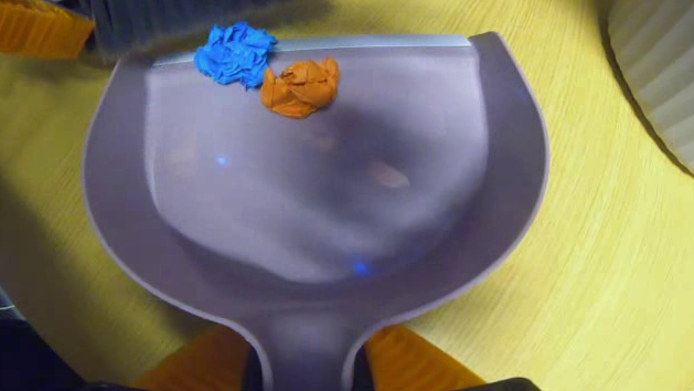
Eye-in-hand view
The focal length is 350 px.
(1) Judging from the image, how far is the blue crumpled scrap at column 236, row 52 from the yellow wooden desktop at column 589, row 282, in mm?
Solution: approx 237 millimetres
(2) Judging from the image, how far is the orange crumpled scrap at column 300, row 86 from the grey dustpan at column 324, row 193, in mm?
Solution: approx 60 millimetres
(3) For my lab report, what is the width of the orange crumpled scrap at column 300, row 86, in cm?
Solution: I'd estimate 3.8 centimetres.
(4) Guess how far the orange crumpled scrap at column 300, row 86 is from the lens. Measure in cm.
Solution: About 17.0 centimetres.
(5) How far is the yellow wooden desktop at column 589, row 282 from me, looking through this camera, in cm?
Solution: Roughly 13.2 centimetres.
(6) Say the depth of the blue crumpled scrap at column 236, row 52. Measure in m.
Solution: That's 0.175 metres.
